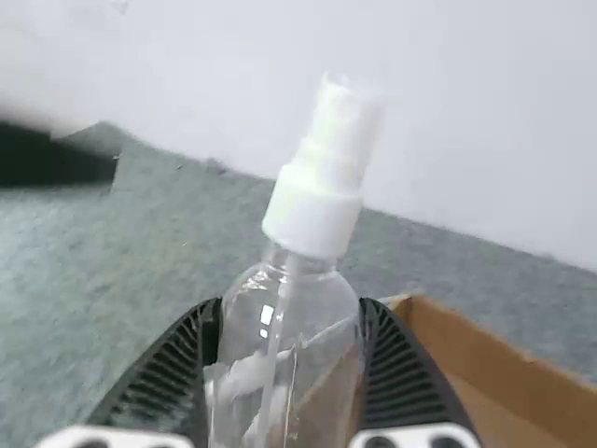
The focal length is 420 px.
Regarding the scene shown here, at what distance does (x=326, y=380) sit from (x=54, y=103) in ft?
2.323

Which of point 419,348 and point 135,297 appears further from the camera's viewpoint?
point 135,297

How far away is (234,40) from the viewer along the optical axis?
49.2 cm

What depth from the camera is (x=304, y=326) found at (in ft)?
0.382

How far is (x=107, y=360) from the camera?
0.298 m

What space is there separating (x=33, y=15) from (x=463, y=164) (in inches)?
23.58

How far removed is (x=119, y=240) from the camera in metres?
0.405

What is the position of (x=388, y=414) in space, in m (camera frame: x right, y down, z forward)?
(0.016, 0.037, 0.083)

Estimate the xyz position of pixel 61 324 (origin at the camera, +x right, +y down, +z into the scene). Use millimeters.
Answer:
(-189, 77, 325)

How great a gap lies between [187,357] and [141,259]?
309mm

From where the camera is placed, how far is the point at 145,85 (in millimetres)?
575

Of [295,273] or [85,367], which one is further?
[85,367]

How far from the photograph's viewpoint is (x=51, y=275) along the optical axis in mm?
366

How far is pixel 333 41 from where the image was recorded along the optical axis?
442 mm

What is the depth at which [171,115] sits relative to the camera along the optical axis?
23.09 inches

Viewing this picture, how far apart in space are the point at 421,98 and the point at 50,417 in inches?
15.89

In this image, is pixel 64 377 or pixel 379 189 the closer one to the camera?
pixel 64 377

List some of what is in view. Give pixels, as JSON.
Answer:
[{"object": "clear spray bottle", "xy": [287, 322]}]
